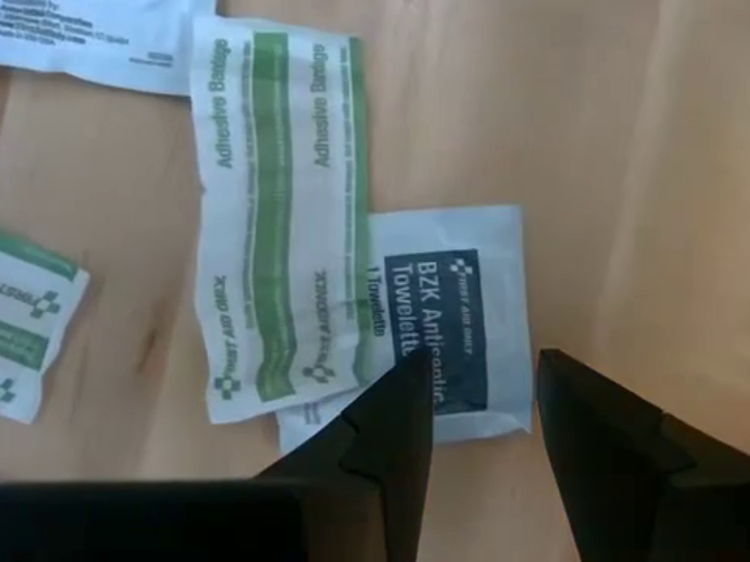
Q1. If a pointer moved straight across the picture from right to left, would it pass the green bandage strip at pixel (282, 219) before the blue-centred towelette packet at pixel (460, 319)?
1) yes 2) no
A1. 2)

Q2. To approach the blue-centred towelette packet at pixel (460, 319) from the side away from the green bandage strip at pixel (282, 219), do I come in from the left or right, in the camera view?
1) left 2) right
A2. 2)

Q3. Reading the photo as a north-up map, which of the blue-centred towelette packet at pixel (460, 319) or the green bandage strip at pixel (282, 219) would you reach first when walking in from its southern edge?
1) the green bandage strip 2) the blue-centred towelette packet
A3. 2)

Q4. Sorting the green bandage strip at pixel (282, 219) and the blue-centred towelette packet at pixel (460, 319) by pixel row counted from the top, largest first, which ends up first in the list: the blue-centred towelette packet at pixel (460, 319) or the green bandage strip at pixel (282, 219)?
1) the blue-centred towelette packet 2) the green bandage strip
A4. 1)

